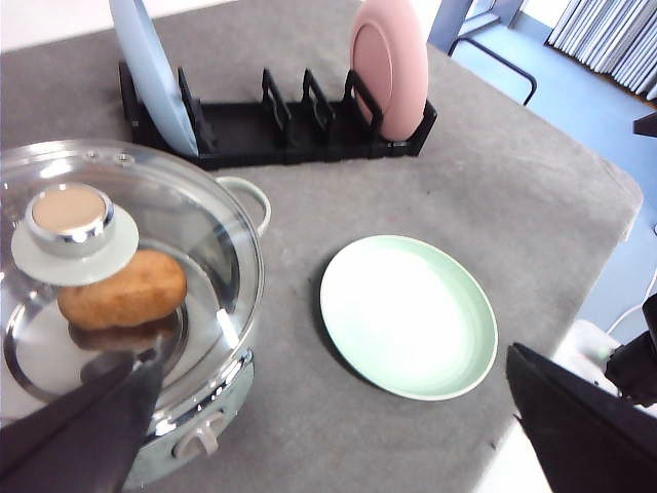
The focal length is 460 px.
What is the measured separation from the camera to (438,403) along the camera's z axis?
0.472 meters

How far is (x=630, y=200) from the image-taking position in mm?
790

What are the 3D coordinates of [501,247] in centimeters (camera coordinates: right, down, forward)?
(21.9, 0.2, 64.1)

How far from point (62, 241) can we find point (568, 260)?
2.020 ft

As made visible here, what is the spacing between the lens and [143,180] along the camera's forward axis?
383mm

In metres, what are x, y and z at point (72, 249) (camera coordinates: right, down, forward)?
(-0.157, 0.002, 0.273)

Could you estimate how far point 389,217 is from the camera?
0.626 meters

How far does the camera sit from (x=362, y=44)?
0.641 m

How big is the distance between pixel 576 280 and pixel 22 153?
63.6 centimetres

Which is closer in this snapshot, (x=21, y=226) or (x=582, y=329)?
(x=21, y=226)

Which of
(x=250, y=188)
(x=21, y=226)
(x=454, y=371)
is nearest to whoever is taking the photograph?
(x=21, y=226)

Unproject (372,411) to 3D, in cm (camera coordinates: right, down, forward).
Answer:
(2.9, 15.9, 44.9)

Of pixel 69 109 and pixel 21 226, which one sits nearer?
pixel 21 226

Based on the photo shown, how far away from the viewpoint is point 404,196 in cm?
65.9

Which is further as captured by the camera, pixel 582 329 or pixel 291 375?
pixel 582 329

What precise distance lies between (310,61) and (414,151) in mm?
272

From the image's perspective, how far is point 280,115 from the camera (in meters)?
0.649

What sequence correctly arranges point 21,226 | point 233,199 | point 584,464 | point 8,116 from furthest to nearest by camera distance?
point 8,116
point 233,199
point 21,226
point 584,464

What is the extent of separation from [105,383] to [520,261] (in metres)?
0.612

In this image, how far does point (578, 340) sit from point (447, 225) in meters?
0.214

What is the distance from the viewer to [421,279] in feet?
1.860

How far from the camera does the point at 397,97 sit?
1.967 ft

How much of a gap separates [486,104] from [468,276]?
453 millimetres
